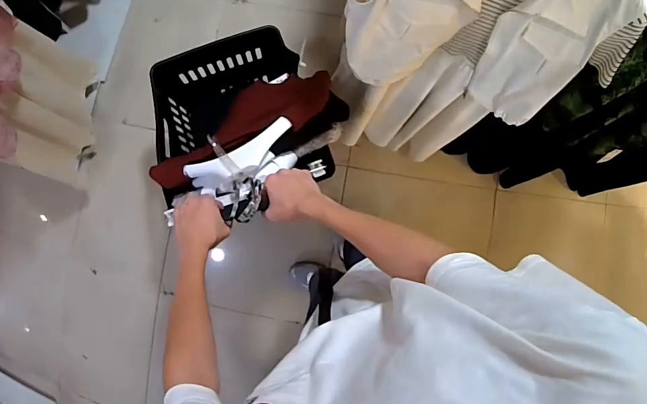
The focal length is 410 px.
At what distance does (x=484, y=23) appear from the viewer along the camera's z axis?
54.3 centimetres

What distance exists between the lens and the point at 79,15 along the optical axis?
140.6 centimetres

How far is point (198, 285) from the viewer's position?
536mm

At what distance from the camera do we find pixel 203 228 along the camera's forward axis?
607 millimetres

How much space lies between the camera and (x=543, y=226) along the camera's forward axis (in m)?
1.577

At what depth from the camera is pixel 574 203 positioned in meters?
1.549

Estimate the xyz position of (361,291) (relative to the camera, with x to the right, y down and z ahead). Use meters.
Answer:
(0.057, 0.134, 0.600)

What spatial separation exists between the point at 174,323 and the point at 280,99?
0.479 metres

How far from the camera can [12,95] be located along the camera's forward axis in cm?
81.9

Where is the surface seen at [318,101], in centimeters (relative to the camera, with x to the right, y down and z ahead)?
(-0.8, -18.3, 73.4)

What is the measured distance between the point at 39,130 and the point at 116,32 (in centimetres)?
63.6

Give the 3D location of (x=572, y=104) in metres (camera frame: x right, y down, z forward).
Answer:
(0.566, -0.190, 0.788)

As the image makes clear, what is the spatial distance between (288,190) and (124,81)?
3.908ft

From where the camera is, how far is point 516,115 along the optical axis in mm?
690

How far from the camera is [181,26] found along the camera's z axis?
147.6 centimetres
